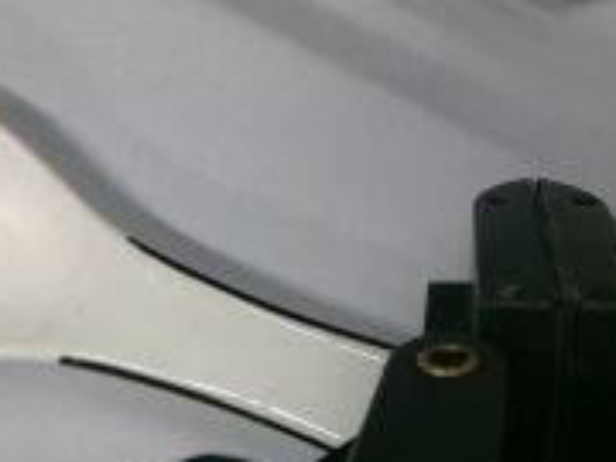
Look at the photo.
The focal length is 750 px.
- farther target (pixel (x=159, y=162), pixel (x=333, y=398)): pixel (x=159, y=162)
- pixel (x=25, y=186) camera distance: 4.3 inches
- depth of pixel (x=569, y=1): 4.8 inches
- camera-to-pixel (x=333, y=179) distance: 4.8 inches
